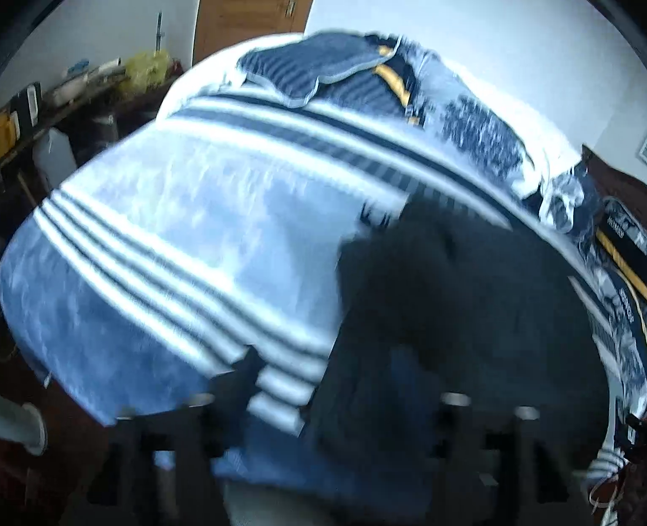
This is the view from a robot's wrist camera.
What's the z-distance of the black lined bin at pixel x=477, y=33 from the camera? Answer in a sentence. This image doesn't seem to have a black lined bin in it.
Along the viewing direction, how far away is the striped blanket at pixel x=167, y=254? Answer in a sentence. It's 251 mm away.
